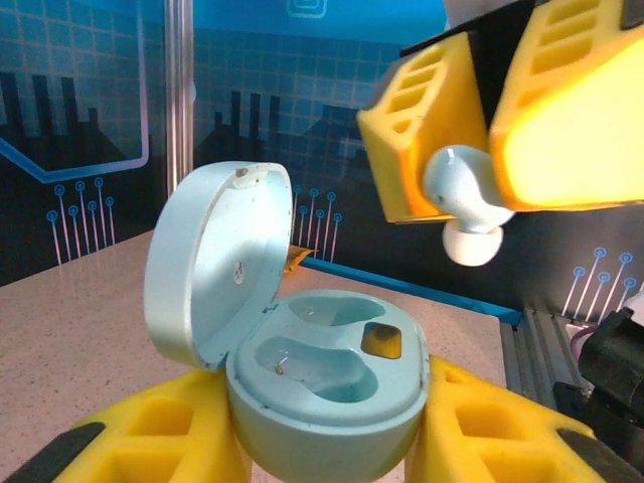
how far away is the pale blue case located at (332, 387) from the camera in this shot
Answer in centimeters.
7.4 centimeters

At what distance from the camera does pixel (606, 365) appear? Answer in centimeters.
35.2 centimeters

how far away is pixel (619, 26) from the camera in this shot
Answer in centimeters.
7.3 centimeters

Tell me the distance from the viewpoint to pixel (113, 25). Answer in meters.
0.647 meters

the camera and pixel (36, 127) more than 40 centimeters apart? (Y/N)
Y

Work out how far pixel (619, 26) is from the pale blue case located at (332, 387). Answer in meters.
0.087 meters

